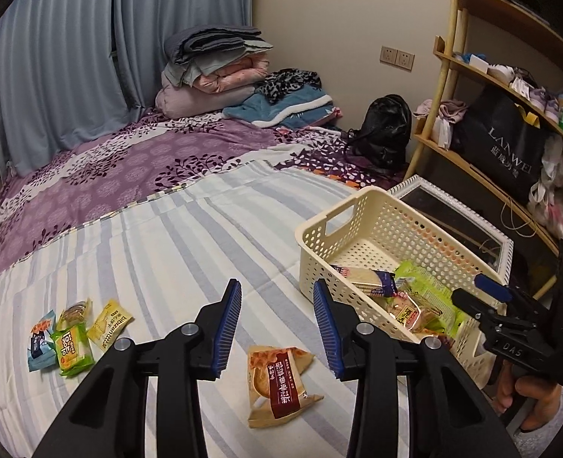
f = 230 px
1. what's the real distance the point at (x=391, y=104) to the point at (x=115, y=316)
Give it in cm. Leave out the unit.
107.1
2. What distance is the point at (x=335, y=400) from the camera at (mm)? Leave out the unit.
208
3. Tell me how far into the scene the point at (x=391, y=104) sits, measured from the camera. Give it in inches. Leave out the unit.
30.5
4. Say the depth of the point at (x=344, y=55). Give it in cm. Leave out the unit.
92.9
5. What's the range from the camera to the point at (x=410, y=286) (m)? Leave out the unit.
0.286
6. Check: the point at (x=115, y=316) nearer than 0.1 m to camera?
no
